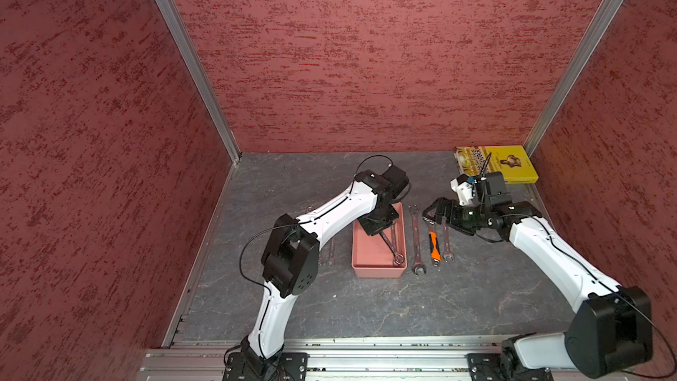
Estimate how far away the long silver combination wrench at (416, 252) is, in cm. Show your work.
Actual span: about 15.3 cm
Endpoints: (413, 229), (420, 275)
Span in the image = sqrt((420 - 413)^2 + (275 - 229)^2) = 47 px
Focal length: about 300 px
Distance from the camera = focal length * actual span / span in the image = 300 * 15.3 / 47 = 97.7 cm
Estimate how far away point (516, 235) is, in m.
0.576
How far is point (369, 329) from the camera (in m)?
0.816
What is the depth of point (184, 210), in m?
0.937
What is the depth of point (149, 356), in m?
0.784
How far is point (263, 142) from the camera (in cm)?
122.7
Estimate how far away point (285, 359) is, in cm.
76.5
